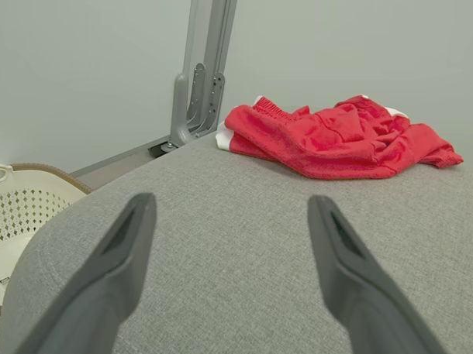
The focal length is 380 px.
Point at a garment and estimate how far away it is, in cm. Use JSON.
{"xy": [355, 141], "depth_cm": 38.0}
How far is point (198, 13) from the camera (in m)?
0.89
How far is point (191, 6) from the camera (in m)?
0.86
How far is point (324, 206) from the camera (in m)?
0.10
